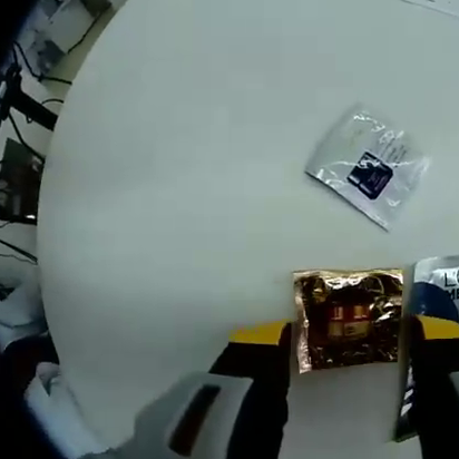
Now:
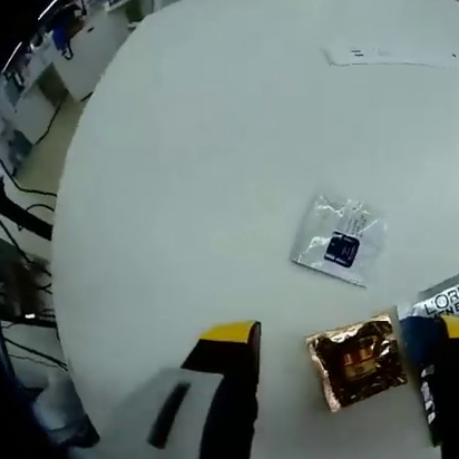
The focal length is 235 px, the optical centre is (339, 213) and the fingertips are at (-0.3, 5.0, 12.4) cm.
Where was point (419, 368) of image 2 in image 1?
[409, 351]
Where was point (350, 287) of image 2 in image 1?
[368, 224]
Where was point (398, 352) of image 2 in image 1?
[399, 322]
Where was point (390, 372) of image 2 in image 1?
[383, 344]
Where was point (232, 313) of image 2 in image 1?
[230, 226]
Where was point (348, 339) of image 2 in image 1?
[346, 287]
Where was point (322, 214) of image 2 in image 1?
[358, 127]
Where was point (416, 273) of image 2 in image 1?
[443, 235]
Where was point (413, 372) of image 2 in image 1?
[406, 352]
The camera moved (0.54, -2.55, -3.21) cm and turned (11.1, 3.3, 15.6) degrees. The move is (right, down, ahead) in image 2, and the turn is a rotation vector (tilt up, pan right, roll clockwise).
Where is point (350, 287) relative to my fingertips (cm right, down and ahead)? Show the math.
Match in image 1: (368, 224)
Lens distortion: too large to triangulate
Estimated depth: about 16.7 cm
Right of the camera: about 0.8 cm
Down from the camera: about 5.5 cm
From the fingertips = (right, down, depth) - fingertips = (0.8, 5.5, 16.7) - (-0.3, 5.0, 12.4) = (1.1, 0.5, 4.3) cm
Would closing now pinch that exact spot? no
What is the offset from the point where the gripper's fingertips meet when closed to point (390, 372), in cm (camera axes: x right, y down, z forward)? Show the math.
Match in image 1: (383, 344)
Lens distortion: large, but it has little effect on this depth
With the camera's turn undone = (383, 344) rotated by (-11.1, -3.3, -15.6) degrees = (418, 391)
Shift in x = 418 - 390 = 28 px
Pixels from centre = 418 - 339 = 79 px
Depth = (focal length * move right - pixels from centre * move ahead) / shift = (235 * 0.54 - 79 * (-3.21)) / 28 = (126.9 - (-253.59)) / 28 = 380.49 / 28 = 13.6 cm
Right of the camera: about 3.6 cm
Down from the camera: about 11.3 cm
From the fingertips = (right, down, depth) - fingertips = (3.6, 11.3, 13.6) - (-0.3, 5.0, 12.4) = (3.9, 6.3, 1.2) cm
Would closing now pinch that exact spot? no
